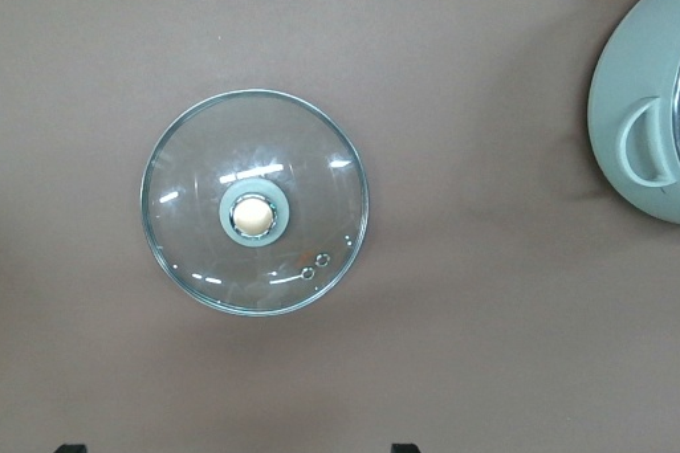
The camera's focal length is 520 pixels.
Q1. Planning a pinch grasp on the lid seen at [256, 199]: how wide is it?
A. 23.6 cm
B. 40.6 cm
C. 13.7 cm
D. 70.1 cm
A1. A. 23.6 cm

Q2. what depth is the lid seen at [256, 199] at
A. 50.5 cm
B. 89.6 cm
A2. A. 50.5 cm

